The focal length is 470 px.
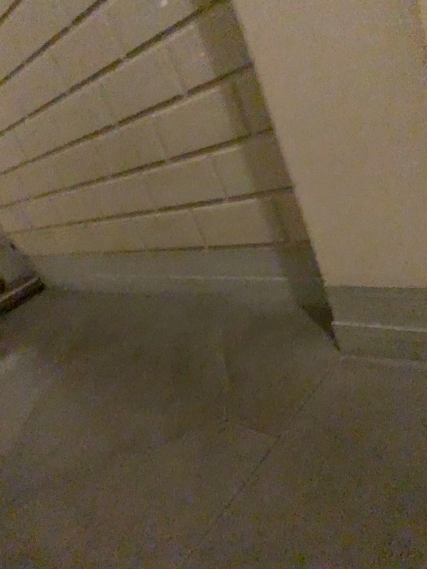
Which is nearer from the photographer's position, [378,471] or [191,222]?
[378,471]

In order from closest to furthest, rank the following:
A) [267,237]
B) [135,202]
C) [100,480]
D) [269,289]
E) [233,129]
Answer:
[100,480] < [233,129] < [267,237] < [269,289] < [135,202]

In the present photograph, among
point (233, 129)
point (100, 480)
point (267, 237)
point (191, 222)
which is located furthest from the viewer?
point (191, 222)

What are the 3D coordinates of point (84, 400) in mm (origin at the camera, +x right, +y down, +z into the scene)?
(-693, 661, 2562)

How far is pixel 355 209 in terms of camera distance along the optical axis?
64.1 inches

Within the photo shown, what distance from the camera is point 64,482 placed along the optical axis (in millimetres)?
1989

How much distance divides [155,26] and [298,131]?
3.39 feet

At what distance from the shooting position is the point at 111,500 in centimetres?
178

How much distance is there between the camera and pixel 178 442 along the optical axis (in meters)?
1.94

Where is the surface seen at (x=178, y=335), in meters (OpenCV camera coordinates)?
(-0.21, 0.34, 2.83)

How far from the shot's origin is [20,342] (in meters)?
3.80

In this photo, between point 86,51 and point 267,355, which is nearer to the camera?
point 267,355

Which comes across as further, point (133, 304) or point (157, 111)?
point (133, 304)

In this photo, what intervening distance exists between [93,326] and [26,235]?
4.98ft

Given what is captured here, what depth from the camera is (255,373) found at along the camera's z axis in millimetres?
2166

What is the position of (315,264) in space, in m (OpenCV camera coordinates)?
(0.43, -0.06, 1.96)

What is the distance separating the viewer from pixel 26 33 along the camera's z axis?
2.86m

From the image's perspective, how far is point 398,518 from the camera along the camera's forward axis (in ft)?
4.22

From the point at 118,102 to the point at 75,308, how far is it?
77.2 inches

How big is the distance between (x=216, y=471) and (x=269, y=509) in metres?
0.29

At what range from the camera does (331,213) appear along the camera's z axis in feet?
5.59

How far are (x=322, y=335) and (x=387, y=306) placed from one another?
522mm

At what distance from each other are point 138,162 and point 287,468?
196cm
